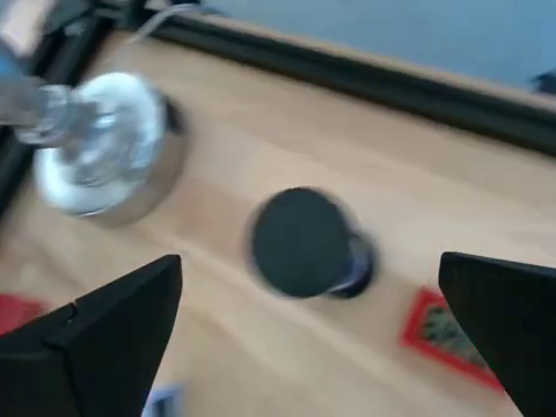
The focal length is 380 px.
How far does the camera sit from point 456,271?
0.10 m

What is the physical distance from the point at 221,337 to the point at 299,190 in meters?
0.15

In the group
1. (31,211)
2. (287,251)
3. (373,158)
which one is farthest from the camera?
(31,211)

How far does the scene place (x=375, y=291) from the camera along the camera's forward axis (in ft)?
0.76

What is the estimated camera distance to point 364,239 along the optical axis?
243 mm

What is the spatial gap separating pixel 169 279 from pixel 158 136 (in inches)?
8.34

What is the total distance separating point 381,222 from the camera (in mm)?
242

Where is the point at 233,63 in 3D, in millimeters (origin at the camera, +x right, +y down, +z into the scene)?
(-38, -123, 319)

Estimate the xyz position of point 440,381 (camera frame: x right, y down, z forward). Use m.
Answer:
(0.091, 0.097, 0.209)

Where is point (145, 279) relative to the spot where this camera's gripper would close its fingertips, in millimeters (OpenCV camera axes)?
(-42, -2, -22)

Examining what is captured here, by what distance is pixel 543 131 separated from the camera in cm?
21.0

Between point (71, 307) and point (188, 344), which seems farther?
point (188, 344)

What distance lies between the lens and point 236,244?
0.28m

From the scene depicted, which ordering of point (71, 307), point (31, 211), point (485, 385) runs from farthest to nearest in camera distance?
point (31, 211) > point (485, 385) > point (71, 307)

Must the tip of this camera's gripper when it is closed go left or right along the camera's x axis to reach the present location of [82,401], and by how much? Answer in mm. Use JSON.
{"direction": "left", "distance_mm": 44}

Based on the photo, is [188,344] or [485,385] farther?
[188,344]

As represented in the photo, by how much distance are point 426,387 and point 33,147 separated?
403 millimetres

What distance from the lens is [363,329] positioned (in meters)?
0.23

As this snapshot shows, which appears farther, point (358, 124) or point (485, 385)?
point (358, 124)

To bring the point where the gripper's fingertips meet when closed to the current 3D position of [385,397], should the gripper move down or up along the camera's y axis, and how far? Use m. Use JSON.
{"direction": "down", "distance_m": 0.092}

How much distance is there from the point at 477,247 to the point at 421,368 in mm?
78

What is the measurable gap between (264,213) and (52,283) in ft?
0.86

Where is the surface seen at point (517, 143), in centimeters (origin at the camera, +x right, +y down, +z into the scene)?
(14.3, -3.9, 22.2)

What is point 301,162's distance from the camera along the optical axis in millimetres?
273

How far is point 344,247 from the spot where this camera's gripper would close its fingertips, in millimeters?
42

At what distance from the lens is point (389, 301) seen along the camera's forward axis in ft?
0.75

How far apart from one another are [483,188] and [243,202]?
0.526 feet
